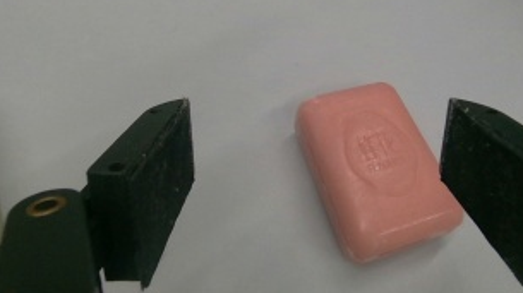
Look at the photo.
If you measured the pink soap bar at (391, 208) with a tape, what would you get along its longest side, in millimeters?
75

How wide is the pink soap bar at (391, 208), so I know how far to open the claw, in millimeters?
52

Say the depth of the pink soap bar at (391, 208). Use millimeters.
153

